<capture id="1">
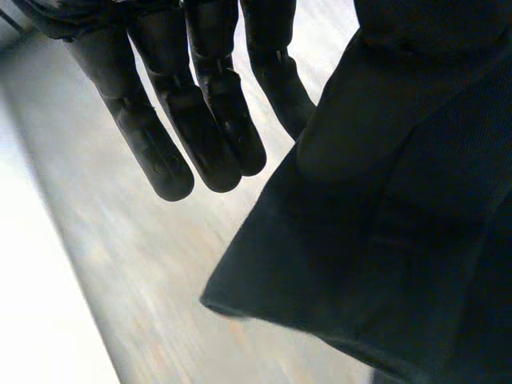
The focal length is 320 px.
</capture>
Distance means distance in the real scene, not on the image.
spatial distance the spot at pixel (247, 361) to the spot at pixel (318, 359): 11.8 centimetres
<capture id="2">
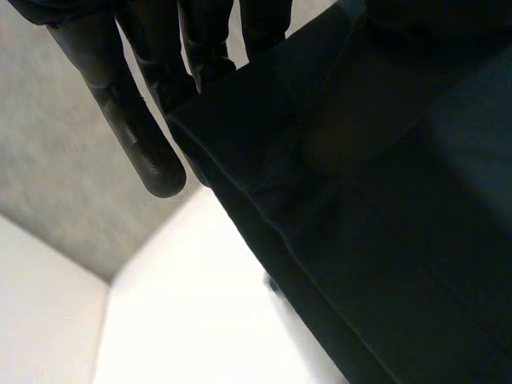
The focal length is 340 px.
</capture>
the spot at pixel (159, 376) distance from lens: 38.0 centimetres
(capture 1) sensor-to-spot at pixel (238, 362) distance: 52.9 centimetres
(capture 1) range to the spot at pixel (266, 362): 51.4 centimetres
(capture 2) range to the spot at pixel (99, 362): 50.6 centimetres
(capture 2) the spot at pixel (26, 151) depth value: 61.2 centimetres
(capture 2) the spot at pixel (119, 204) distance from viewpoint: 69.1 centimetres
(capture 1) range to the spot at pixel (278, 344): 52.0 centimetres
